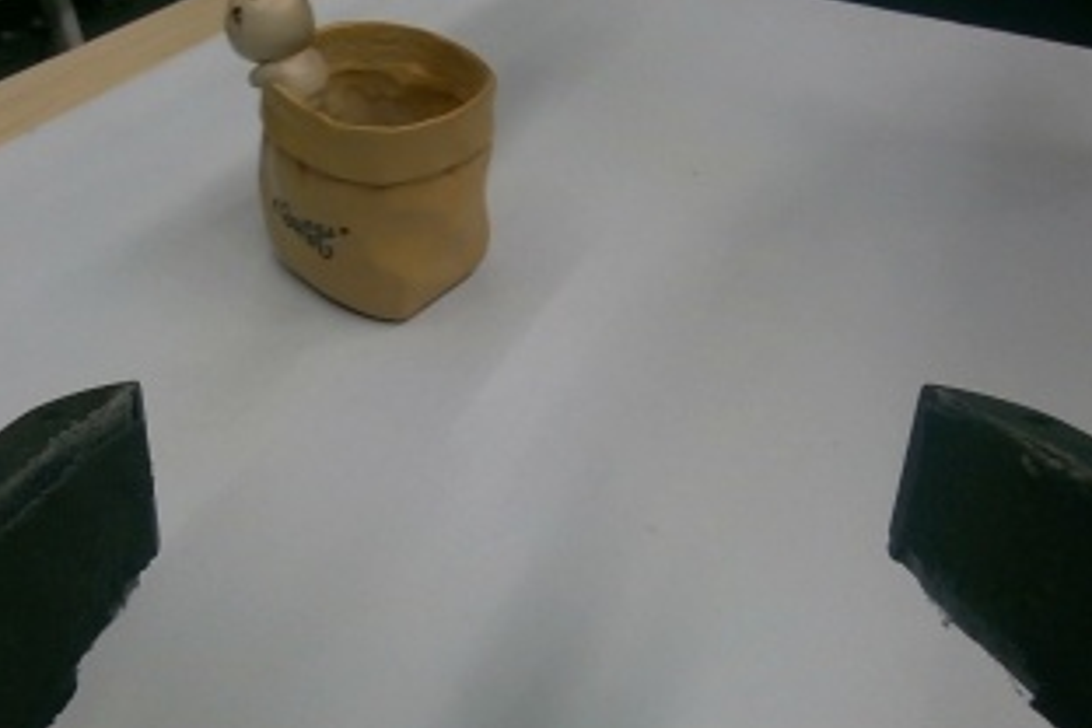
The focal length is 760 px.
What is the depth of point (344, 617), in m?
0.198
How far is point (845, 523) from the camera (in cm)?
22.3
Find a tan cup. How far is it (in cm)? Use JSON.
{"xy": [376, 155], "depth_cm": 22.4}
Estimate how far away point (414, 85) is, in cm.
27.3
